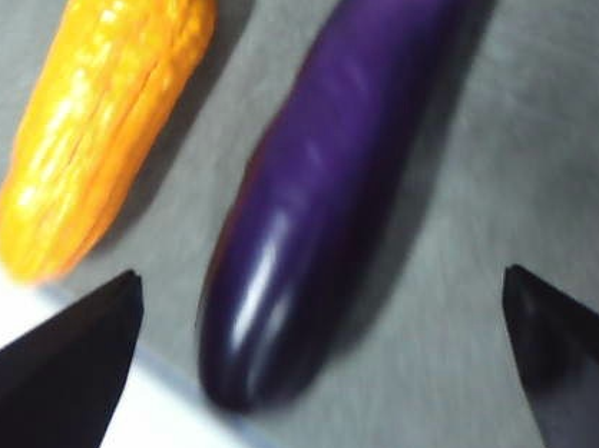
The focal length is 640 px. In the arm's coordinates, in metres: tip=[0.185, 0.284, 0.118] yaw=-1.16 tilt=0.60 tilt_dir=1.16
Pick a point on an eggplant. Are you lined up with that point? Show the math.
Eggplant: pixel (340, 120)
Where the gripper would land, going straight down: (446, 241)
Offset right in the picture ≈ -0.020 m
Offset up in the picture ≈ 0.036 m
Picture right, in the arm's axes = (cos(yaw), sin(yaw)) = (cos(-1.16), sin(-1.16)) = (0.399, -0.917)
Picture up, in the arm's axes = (-sin(yaw), cos(yaw)) = (0.917, 0.399)
Move = offset right × picture right + offset up × picture up = -0.020 × (0.399, -0.917) + 0.036 × (0.917, 0.399) = (0.025, 0.033) m
Target = tip + move = (0.185, 0.284) + (0.025, 0.033) = (0.210, 0.317) m
Distance to move = √(0.025² + 0.033²) = 0.041 m
Lined up (within 0.02 m)? 0.041 ≥ 0.02, so no
